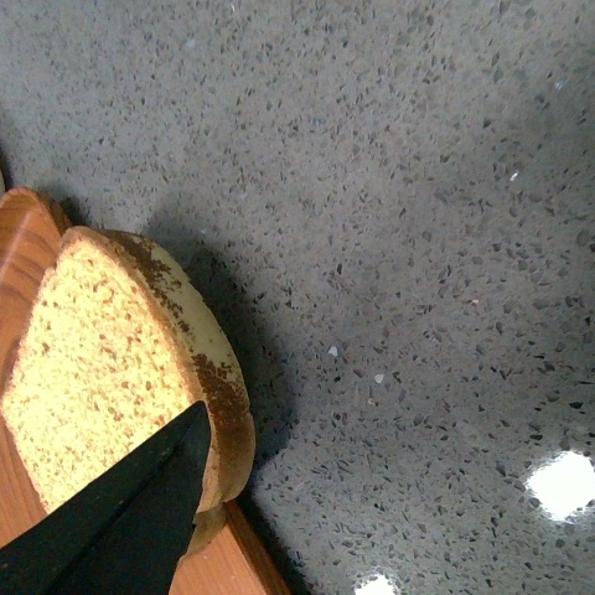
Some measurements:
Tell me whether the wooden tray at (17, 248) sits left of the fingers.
yes

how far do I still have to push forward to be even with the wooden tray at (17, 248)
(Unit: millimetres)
152

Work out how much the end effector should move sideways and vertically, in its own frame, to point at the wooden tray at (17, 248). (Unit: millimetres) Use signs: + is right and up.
(-183, -31)

